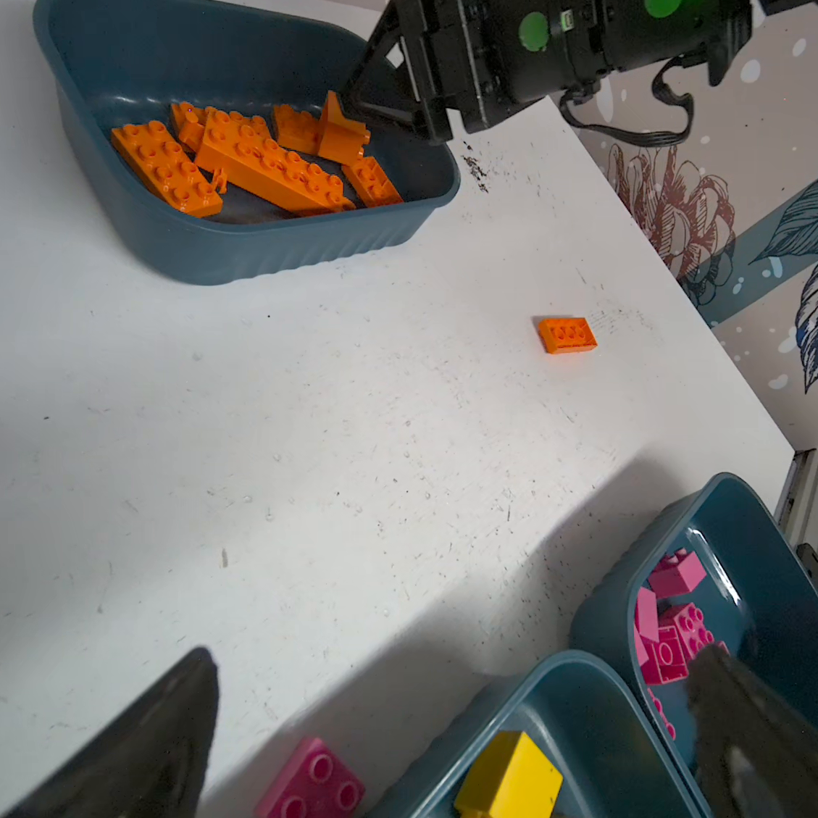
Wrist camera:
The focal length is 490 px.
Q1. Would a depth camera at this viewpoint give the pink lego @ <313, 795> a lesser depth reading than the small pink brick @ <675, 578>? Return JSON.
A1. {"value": "yes"}

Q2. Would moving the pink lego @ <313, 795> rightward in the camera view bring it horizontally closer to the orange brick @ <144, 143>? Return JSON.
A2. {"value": "no"}

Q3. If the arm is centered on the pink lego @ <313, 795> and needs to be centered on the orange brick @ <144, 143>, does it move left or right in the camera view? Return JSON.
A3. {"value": "left"}

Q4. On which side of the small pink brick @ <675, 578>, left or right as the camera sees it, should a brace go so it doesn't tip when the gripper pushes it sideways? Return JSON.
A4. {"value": "right"}

